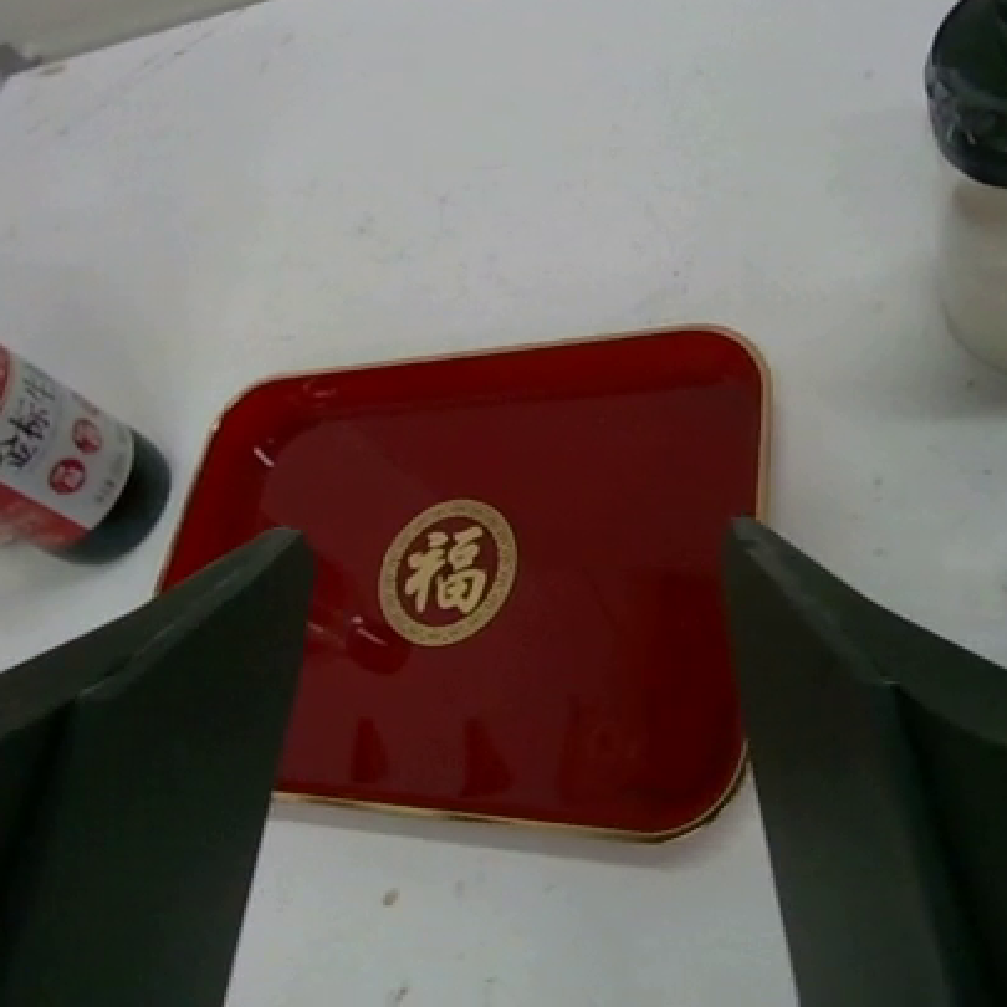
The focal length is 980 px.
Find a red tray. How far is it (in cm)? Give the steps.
Pixel: (510, 515)
Edge pixels: (444, 814), (473, 357)
Size in the image = sqrt((473 - 444)^2 + (814 - 357)^2) = 458 px
Real size: about 16.5 cm
Depth = focal length * real size / size in the image = 980 * 16.5 / 458 = 35.3 cm
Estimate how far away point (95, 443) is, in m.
0.40
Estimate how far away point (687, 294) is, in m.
0.37
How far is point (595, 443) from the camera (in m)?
0.35
